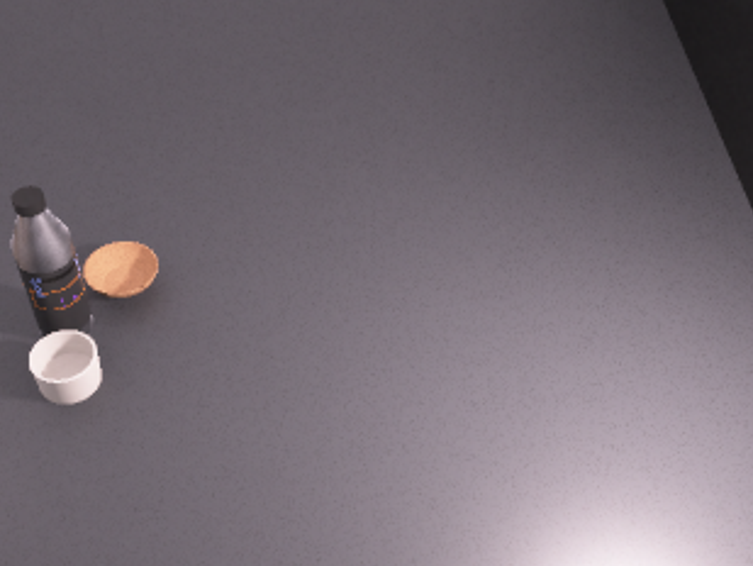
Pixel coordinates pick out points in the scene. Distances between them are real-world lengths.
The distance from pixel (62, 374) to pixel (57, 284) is 97 mm.
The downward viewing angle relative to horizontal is 46 deg.
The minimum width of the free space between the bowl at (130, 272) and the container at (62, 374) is 68 mm.
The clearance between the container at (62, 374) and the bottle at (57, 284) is 14 mm.
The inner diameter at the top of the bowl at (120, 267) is 80 mm.
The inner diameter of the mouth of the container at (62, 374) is 61 mm.
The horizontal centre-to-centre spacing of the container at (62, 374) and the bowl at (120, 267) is 143 mm.
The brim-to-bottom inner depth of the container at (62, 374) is 31 mm.
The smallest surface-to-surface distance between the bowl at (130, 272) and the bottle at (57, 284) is 13 mm.
